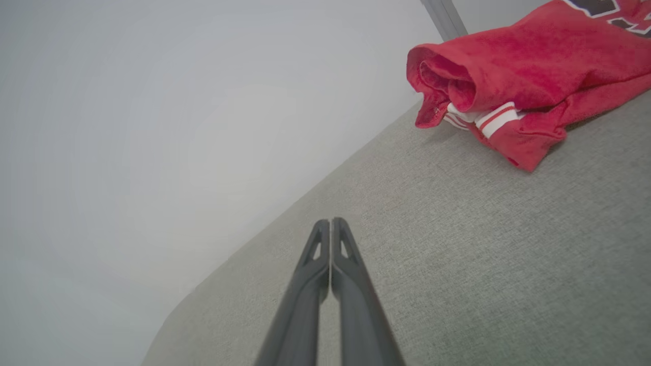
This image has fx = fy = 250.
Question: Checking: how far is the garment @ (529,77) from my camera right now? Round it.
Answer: I'd say 19 centimeters.

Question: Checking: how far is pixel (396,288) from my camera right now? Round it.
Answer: I'd say 20 centimeters.

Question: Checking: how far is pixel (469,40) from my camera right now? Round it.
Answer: I'd say 22 centimeters.

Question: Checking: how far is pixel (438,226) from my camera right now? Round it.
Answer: I'd say 21 centimeters.

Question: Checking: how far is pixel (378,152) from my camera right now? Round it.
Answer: I'd say 37 centimeters.

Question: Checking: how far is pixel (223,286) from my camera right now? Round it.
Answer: I'd say 45 centimeters.

